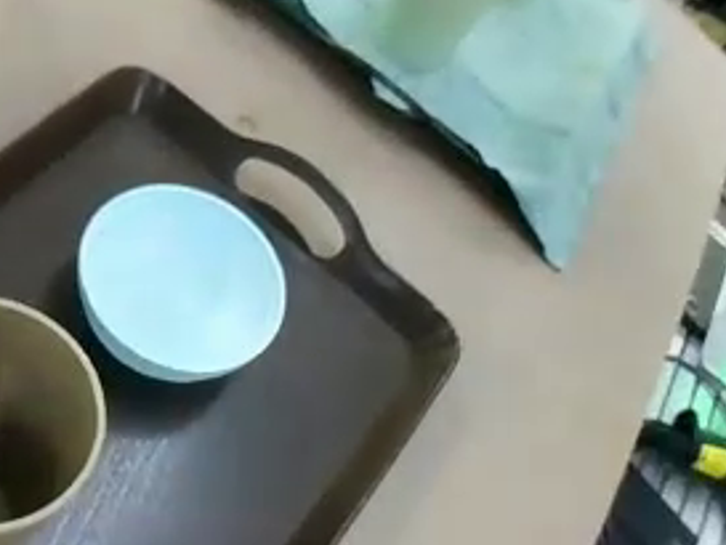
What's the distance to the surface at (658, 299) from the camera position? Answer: 30.2 inches
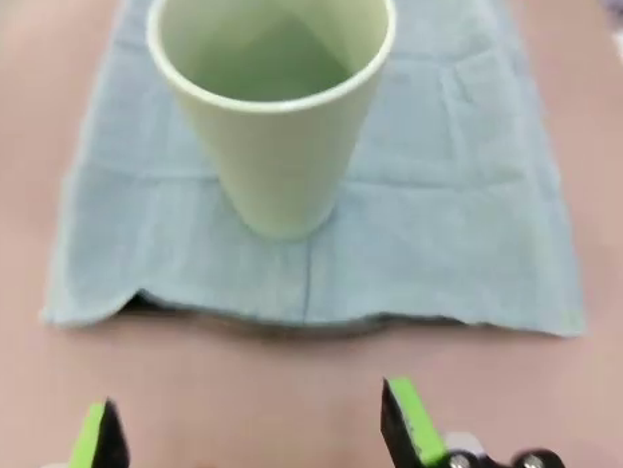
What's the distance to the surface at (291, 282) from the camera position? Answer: 11.2 inches
